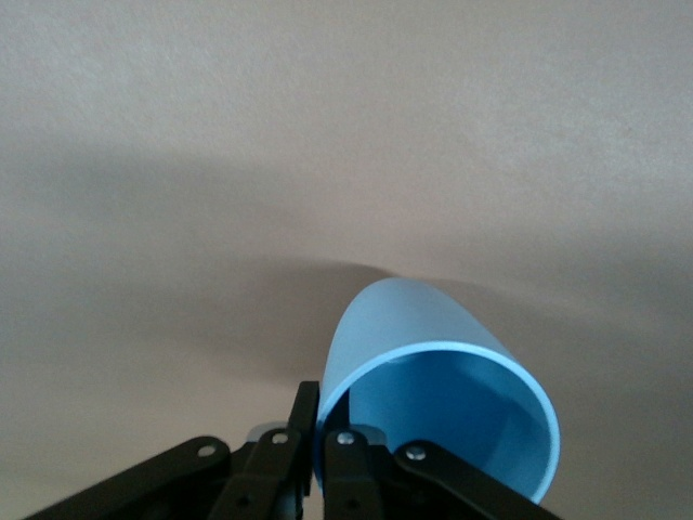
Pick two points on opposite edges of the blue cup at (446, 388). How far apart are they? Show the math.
Real span ≈ 7.2 cm
Opposite edges: (323, 379), (547, 396)
Span in pixels = √((547 - 323)² + (396 - 379)²) = 225 px
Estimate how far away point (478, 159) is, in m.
0.223
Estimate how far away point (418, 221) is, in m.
0.233
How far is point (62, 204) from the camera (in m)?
0.245
